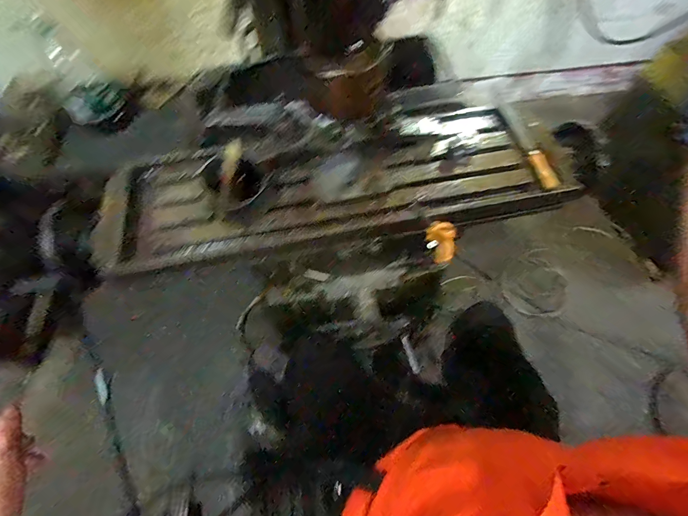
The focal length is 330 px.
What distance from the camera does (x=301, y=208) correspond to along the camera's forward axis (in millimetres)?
596

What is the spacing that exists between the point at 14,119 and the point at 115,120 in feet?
0.99

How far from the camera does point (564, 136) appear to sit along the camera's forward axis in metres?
0.63

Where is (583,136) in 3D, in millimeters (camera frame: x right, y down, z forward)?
(450, -229, 619)

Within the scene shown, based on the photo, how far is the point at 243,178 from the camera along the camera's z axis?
21.94 inches

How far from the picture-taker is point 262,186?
1.879 feet

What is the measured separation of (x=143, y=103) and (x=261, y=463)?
4.803ft

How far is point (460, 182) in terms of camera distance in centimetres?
58.7

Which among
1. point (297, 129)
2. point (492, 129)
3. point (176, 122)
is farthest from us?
point (176, 122)

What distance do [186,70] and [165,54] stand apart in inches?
3.54

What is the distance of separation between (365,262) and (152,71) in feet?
4.36

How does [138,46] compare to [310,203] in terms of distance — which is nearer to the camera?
[310,203]

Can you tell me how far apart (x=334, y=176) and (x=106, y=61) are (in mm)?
1290

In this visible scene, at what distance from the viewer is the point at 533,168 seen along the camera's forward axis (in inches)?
23.10

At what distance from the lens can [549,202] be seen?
0.59 m

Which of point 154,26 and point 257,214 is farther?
point 154,26

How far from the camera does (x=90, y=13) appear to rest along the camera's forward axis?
1.19m

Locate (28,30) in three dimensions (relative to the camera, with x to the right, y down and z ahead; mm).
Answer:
(-1095, -789, 1150)

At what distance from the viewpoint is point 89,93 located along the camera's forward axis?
128.6 cm

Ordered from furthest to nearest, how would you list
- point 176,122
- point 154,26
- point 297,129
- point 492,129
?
point 176,122
point 154,26
point 492,129
point 297,129

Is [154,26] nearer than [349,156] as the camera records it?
No

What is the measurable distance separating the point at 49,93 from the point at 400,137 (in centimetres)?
139.0

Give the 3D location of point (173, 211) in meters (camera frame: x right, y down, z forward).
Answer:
(-0.293, -0.080, 0.567)
